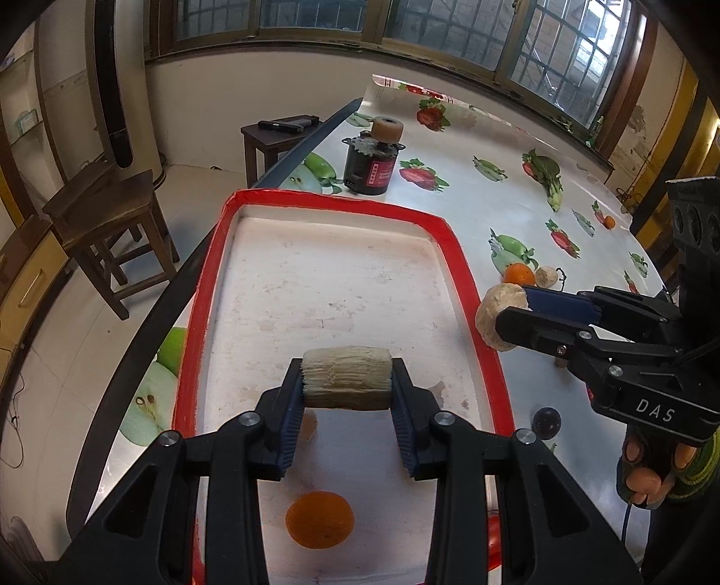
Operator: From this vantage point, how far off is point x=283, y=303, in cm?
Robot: I'd say 20 cm.
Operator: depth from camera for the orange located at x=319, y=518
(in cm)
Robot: The depth is 10 cm.
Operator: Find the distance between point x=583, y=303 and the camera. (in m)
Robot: About 0.12 m from the camera.
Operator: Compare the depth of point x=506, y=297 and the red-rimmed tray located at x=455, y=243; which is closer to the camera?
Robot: That would be point x=506, y=297.
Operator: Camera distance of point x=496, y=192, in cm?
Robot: Estimated at 39 cm.
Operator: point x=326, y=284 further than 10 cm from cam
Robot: yes
